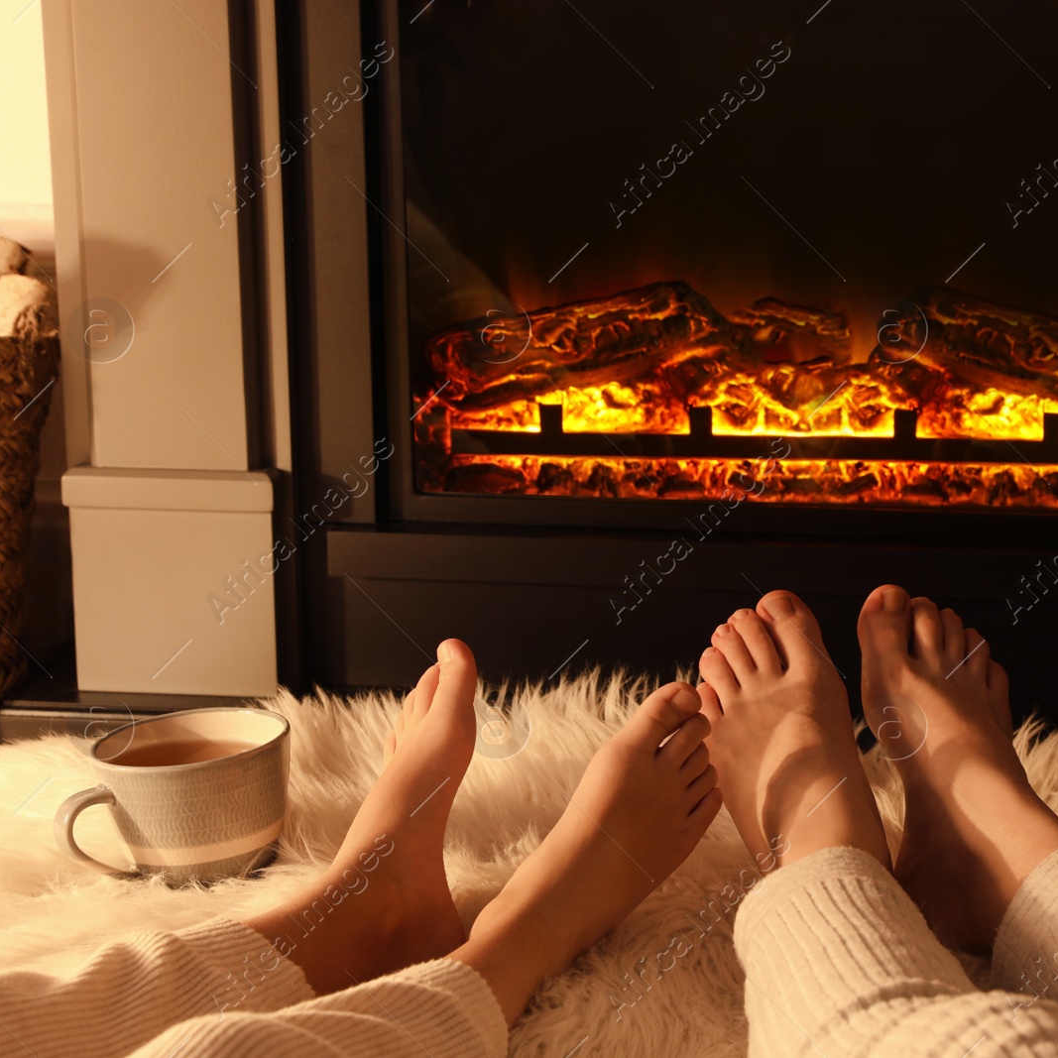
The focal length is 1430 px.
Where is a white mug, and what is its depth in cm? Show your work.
Pixel: (190, 795)
Endpoints: (58, 824), (288, 772)
Apparent size = sqrt((288 - 58)^2 + (824 - 772)^2) = 236 px
True size: about 14.0 cm
Distance = focal length * true size / apparent size = 1430 * 14.0 / 236 = 84.8 cm
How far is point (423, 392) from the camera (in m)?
1.201
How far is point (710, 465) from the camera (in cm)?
119.7
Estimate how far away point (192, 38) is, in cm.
111.7
